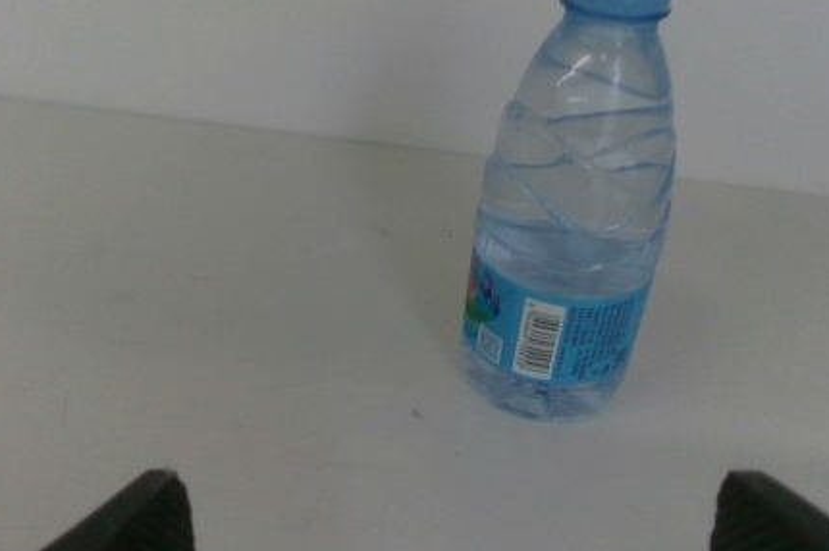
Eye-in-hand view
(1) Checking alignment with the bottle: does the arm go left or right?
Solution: right
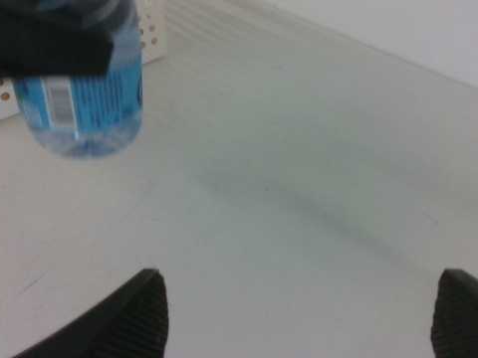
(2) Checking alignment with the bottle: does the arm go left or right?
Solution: left
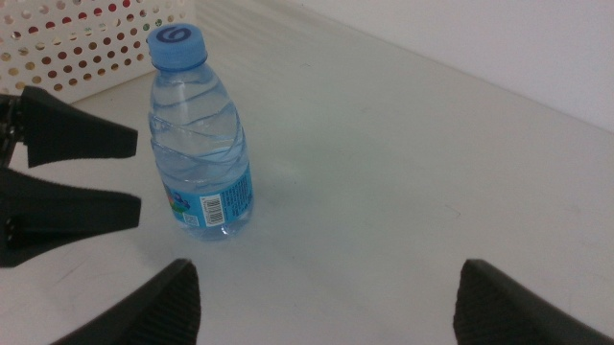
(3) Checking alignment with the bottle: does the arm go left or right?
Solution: left
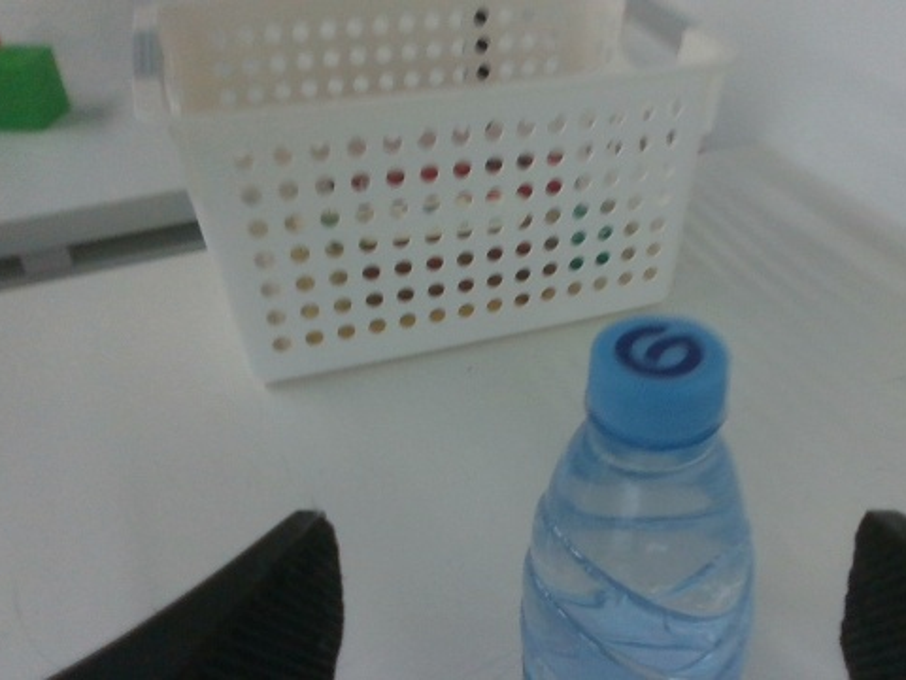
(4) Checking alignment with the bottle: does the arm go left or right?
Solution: right
